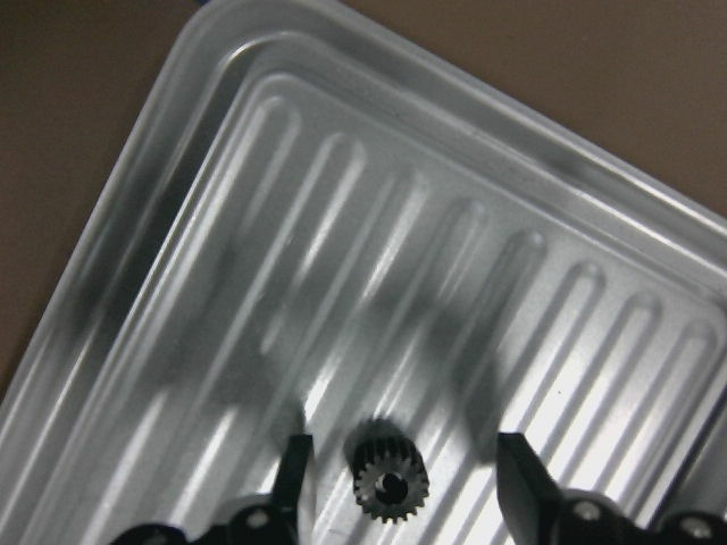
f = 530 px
**Question:** How far into the scene is point (586, 400), counting from the camera? Measure in inches.
**Answer:** 6.2 in

**Question:** Find the depth of point (619, 516). Measure in inches.
**Answer:** 4.1 in

**Question:** What depth does the camera see point (245, 362) at? Measure in inches.
**Answer:** 5.9 in

**Question:** How much distance separates the camera from point (65, 30)? Measure in inches.
**Answer:** 5.6 in

**Question:** Between point (442, 107) and point (245, 362), how far is it? Measure in inches.
**Answer:** 3.6 in

